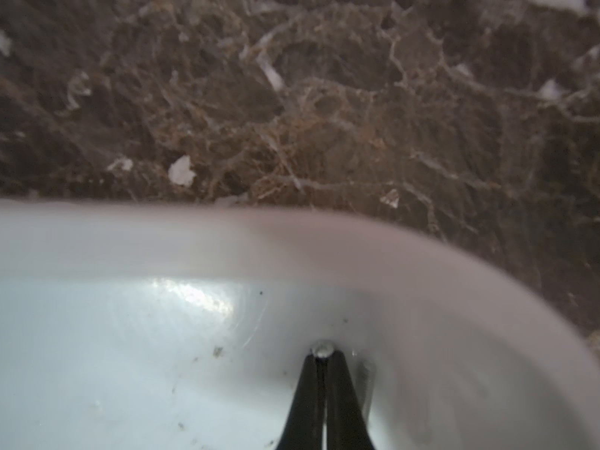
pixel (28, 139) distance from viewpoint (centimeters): 8.6
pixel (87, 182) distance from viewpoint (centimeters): 8.8
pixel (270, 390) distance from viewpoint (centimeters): 9.8
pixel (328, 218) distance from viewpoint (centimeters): 8.9
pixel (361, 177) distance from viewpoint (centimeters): 8.6
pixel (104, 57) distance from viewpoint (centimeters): 8.1
